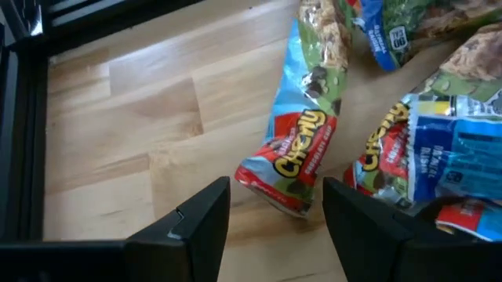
[INFO] L/R offset to the wrapper at (276, 172): 0.1cm left.
